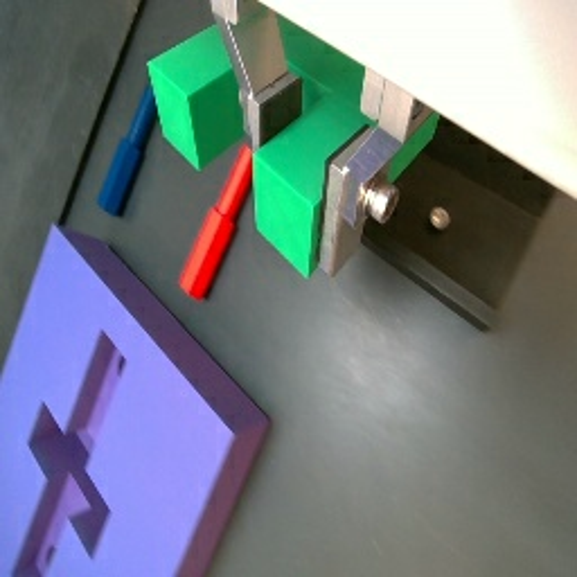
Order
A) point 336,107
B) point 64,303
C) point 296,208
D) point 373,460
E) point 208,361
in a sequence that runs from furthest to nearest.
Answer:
1. point 64,303
2. point 208,361
3. point 373,460
4. point 336,107
5. point 296,208

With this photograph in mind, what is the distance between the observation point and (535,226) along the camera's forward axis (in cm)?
20.1

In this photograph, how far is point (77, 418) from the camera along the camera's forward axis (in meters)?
0.29

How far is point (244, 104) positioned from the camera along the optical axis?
137mm

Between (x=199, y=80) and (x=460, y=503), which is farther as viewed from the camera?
(x=460, y=503)

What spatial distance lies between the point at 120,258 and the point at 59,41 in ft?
0.57

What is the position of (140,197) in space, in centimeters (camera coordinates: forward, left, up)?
(34.8, 13.9, 7.0)

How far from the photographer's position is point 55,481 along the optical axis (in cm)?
29.7

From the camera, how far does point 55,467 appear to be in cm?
30.1

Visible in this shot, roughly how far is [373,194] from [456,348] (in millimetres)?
141

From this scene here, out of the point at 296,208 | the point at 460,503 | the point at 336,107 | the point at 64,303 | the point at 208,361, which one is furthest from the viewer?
the point at 64,303

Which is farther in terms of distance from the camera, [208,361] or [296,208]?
[208,361]

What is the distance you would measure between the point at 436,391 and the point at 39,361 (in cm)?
32.2

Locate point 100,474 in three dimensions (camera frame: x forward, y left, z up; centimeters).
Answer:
(26.4, 13.7, -10.4)

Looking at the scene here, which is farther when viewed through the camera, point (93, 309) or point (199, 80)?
point (93, 309)

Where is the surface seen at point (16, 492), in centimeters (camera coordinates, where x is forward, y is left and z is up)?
(30.4, 23.0, -13.1)

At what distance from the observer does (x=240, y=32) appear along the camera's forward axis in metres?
0.12

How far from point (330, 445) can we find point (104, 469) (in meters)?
0.17

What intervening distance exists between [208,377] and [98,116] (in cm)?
27.6

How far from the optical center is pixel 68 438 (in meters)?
0.33

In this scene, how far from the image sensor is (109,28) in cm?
36.0

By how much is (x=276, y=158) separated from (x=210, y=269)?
16.4cm

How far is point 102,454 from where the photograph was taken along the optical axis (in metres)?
0.27
